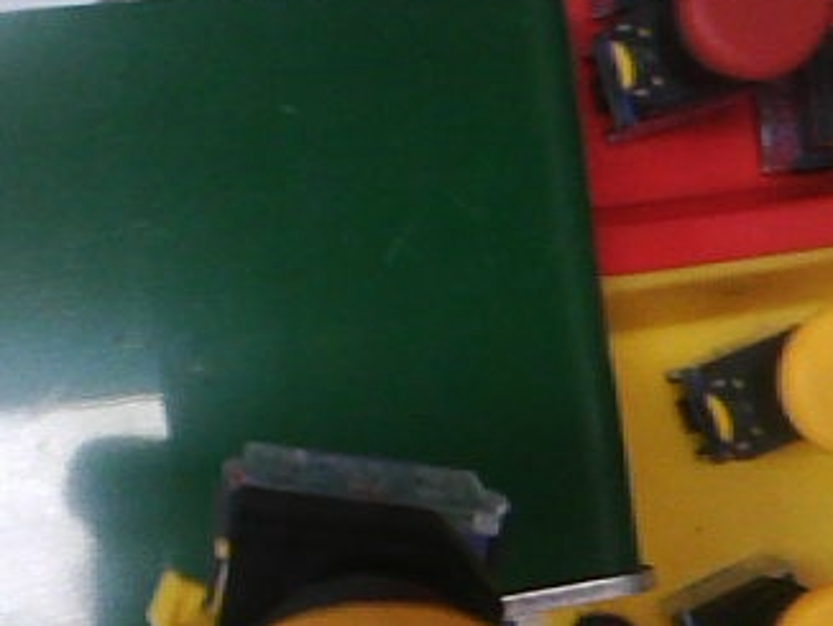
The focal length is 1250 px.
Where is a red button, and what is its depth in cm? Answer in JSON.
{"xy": [752, 1], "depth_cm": 29.8}
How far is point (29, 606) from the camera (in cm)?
27.4
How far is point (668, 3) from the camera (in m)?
0.325
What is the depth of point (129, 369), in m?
0.281
